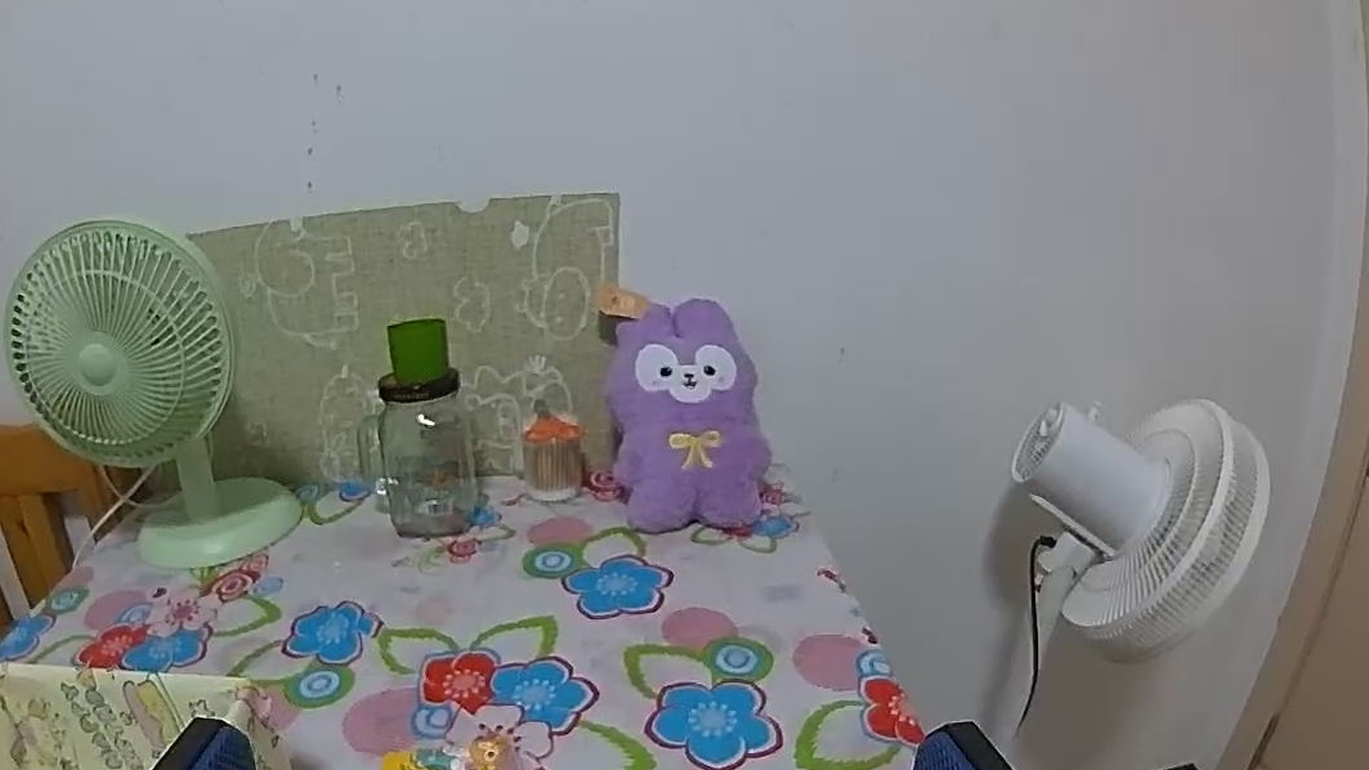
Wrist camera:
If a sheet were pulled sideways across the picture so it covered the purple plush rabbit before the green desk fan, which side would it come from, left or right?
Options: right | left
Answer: right
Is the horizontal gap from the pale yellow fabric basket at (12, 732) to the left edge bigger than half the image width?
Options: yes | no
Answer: no
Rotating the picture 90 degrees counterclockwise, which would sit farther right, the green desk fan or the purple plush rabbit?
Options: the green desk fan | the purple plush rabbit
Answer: the purple plush rabbit
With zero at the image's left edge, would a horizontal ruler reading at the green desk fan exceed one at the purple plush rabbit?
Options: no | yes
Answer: no
